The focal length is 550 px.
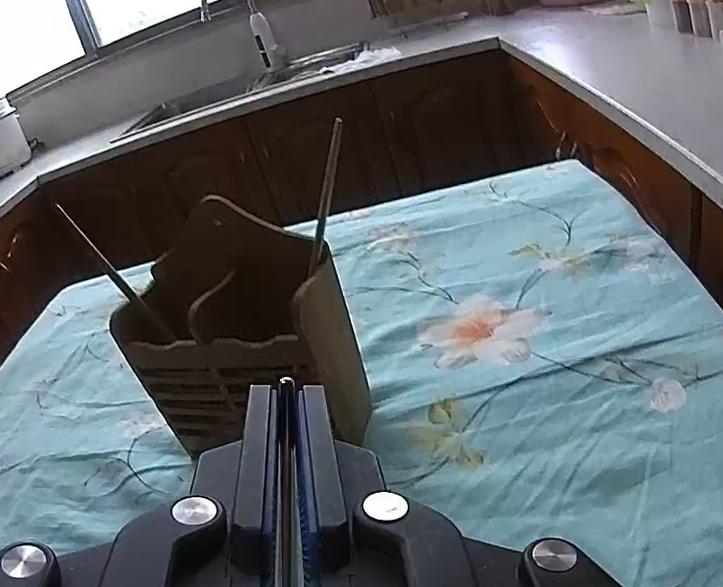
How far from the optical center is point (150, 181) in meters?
1.563

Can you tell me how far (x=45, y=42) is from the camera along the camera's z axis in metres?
1.861

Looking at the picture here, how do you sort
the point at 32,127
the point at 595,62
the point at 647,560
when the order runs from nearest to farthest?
the point at 647,560
the point at 595,62
the point at 32,127

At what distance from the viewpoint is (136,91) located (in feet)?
6.372

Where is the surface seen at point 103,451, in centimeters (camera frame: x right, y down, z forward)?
(-20.2, 13.1, 39.8)

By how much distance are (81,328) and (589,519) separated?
546 mm

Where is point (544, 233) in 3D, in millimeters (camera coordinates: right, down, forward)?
(178, -55, 512)

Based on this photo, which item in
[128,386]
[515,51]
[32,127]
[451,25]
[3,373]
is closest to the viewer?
[128,386]

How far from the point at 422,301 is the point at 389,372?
0.292 ft

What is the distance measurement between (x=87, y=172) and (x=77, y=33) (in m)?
0.806

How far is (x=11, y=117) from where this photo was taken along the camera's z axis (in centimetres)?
167.1

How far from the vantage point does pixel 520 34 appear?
120.1 centimetres

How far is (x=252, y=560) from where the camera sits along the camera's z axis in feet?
0.243

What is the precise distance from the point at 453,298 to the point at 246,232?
0.205 metres

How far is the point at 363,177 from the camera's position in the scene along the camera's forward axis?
61.97 inches

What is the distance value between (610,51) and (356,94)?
29.72 inches

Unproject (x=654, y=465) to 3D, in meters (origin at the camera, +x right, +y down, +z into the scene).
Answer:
(0.172, 0.100, 0.278)

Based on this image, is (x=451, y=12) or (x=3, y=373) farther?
(x=451, y=12)

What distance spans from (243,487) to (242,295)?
0.264m

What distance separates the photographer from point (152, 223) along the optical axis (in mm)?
1642

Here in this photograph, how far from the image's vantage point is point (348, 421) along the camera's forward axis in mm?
348

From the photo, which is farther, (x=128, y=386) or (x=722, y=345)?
(x=128, y=386)

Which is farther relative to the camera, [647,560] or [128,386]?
[128,386]
